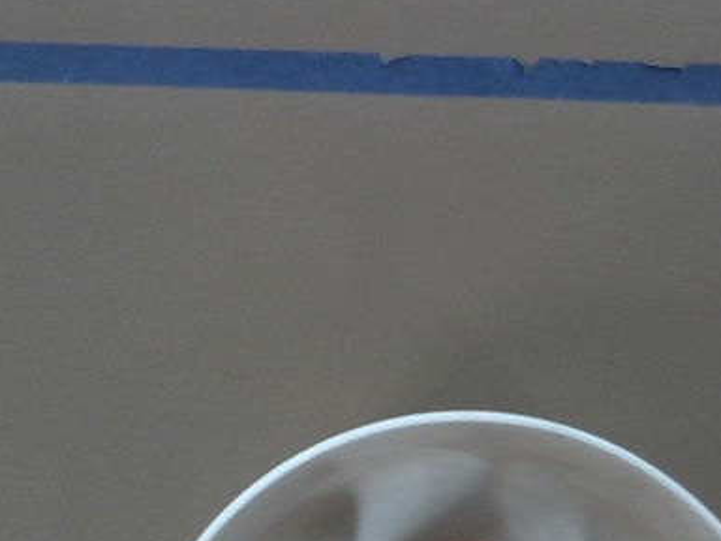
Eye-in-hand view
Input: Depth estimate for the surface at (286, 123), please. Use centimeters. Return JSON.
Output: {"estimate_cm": 20.5}
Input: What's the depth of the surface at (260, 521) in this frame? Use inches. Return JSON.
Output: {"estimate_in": 6.5}
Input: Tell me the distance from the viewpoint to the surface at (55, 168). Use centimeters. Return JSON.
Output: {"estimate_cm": 20.9}
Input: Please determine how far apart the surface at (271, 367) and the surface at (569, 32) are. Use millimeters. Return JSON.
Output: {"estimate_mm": 103}
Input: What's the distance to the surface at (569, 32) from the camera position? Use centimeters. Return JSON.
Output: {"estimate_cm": 20.1}
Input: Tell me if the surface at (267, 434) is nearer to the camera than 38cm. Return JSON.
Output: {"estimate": true}
